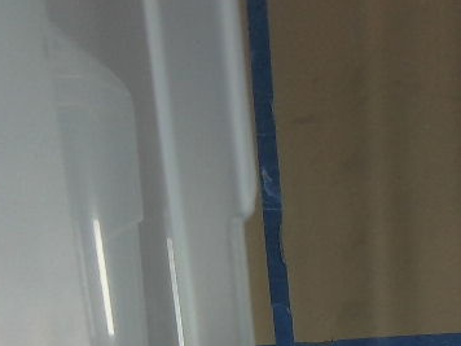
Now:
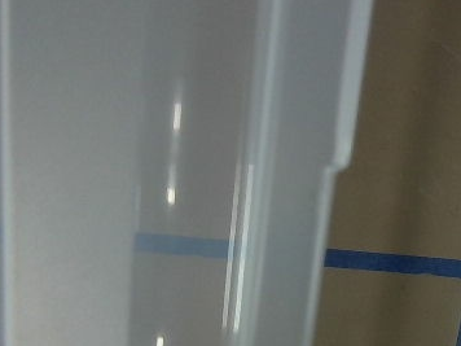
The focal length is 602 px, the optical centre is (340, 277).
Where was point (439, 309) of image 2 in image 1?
out of view
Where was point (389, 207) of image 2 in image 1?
out of view
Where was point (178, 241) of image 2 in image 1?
[430, 340]
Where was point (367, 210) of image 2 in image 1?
out of view
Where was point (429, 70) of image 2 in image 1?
out of view
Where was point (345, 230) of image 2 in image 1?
out of view
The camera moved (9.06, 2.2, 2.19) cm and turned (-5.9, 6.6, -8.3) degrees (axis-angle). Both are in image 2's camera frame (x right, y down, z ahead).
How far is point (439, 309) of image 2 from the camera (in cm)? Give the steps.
Same point in image 1: out of view, so can't triangulate
Depth by eye: about 33.0 cm
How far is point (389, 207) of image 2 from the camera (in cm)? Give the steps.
Same point in image 1: out of view, so can't triangulate
Depth by eye: about 31.1 cm
